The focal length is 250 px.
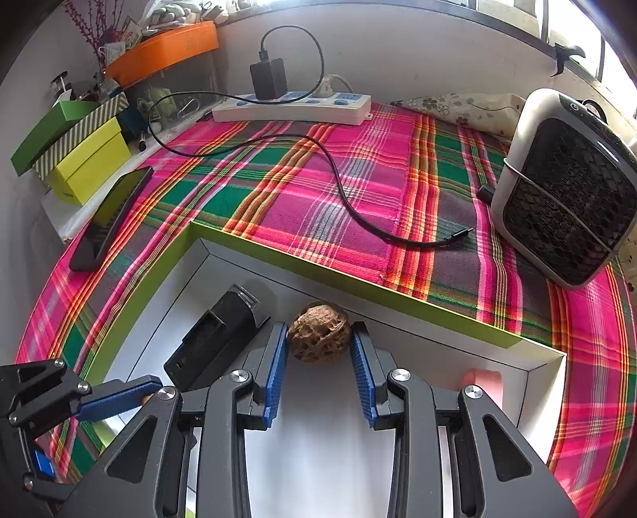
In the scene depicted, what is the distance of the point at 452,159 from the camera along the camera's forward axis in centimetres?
22.9

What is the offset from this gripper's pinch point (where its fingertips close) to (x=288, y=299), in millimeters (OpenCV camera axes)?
(-18, -17, 13)

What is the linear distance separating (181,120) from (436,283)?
1.768ft

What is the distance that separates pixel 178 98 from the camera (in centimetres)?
36.2

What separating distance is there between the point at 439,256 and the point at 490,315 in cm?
5.4

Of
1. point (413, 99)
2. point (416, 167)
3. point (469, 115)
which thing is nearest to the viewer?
point (416, 167)

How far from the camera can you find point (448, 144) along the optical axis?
0.819 feet

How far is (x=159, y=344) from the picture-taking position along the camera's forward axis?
0.131 metres

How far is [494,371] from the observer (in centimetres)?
9.0

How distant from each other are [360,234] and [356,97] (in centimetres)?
25.1

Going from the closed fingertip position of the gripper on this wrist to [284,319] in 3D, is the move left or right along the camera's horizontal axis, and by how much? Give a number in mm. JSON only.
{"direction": "left", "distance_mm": 19}

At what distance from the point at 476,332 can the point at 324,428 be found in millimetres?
87

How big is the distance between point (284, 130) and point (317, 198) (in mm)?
159

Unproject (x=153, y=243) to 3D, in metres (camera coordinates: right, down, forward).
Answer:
(-0.149, -0.022, 0.188)

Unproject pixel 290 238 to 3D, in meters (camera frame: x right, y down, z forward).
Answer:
(-0.018, -0.020, 0.170)

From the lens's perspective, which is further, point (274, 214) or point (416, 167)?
point (416, 167)

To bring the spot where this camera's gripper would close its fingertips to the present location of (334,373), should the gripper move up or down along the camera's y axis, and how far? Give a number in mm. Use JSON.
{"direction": "down", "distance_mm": 18}

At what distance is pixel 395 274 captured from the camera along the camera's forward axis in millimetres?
149

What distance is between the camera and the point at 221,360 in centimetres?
11.4

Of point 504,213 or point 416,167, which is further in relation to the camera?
point 416,167

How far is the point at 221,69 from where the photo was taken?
39.9 cm

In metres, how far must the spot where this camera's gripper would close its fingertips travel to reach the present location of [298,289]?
0.029

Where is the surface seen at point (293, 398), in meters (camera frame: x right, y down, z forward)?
(-0.012, 0.067, 0.112)

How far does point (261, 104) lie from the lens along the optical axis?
299 millimetres

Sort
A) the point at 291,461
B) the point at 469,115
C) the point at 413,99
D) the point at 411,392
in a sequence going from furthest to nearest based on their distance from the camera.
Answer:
the point at 413,99 > the point at 469,115 > the point at 291,461 > the point at 411,392
